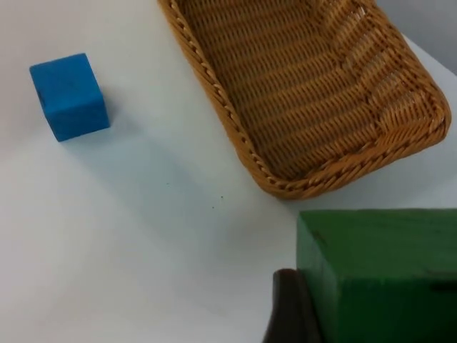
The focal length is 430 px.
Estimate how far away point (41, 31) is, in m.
0.44
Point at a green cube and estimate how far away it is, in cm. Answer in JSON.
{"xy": [380, 268], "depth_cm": 8.2}
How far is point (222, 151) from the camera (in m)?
0.42
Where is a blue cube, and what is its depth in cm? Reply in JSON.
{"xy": [68, 92], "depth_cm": 36.6}
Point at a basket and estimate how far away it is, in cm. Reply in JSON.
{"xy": [323, 96], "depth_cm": 44.3}
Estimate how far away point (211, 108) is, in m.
0.43
